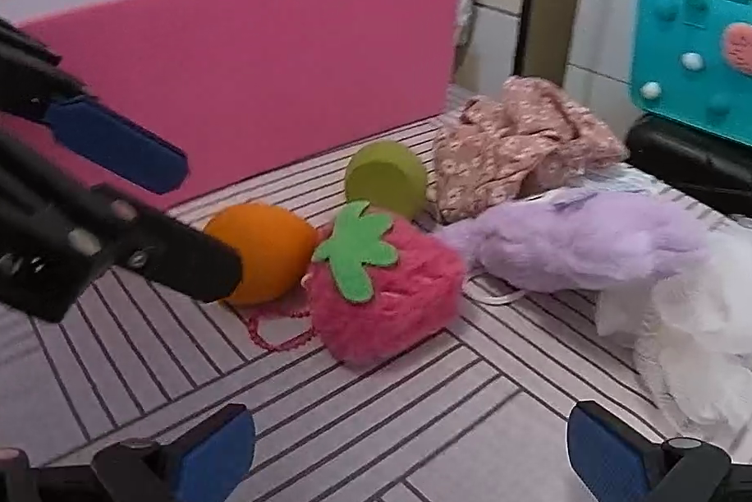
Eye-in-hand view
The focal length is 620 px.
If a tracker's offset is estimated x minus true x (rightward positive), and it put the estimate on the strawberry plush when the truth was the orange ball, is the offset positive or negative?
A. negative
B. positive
B.
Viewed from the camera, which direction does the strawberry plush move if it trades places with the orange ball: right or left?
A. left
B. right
A.
